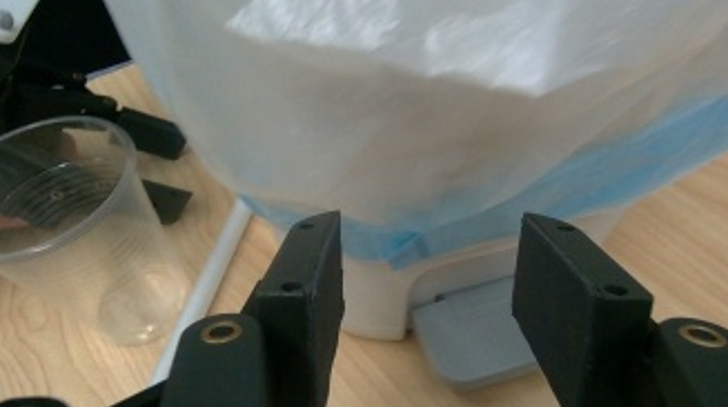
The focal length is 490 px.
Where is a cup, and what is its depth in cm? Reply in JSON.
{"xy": [43, 214], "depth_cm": 21.0}
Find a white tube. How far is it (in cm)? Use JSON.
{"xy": [234, 227], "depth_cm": 27.4}
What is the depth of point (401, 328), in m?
0.213
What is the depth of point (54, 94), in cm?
25.5
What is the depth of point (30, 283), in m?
0.173
